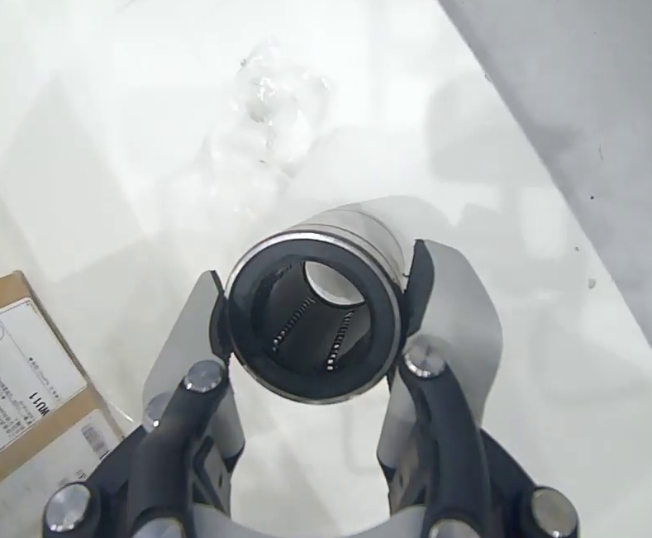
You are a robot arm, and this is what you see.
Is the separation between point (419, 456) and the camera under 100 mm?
Yes

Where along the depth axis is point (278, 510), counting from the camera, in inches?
10.2 in

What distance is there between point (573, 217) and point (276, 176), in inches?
4.8 in

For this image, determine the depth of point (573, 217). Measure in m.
0.147 m

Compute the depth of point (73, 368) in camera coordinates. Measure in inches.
10.9 in

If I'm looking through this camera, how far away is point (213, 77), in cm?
17.5 cm

